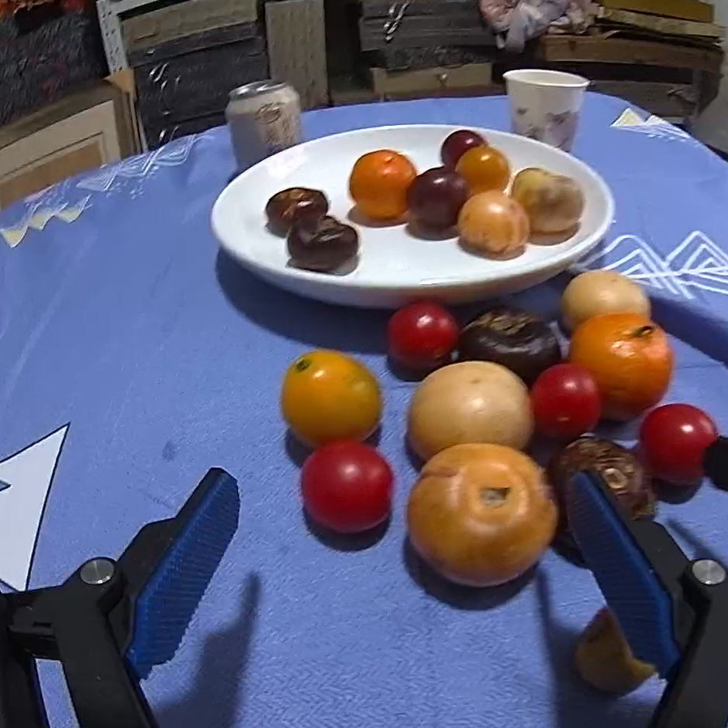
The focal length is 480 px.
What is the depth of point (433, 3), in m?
1.07
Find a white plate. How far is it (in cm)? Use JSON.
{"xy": [255, 228], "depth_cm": 29.2}
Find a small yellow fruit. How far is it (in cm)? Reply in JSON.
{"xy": [606, 656], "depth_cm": 9.8}
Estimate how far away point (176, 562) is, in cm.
7.6
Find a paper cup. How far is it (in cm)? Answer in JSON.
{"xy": [544, 103], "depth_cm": 33.7}
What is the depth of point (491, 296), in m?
0.21
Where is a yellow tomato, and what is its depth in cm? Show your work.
Location: (328, 396)
Opposite edges: (280, 404), (381, 388)
Span in pixels = sqrt((381 - 280)**2 + (404 - 388)**2) = 102 px
Real span ~ 3.6 cm
Distance from the camera = focal length * real span / span in pixels = 480 * 3.6 / 102 = 16.9 cm
